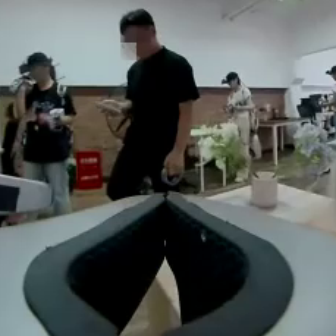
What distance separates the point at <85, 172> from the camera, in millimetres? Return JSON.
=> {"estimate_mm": 3054}
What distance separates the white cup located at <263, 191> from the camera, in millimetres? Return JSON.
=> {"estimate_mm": 677}
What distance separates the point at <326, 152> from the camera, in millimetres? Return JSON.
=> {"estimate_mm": 562}
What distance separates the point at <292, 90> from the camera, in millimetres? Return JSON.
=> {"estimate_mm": 4429}
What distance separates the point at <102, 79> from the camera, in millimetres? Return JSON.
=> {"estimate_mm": 2944}
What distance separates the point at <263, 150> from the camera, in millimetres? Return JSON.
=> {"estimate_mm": 4350}
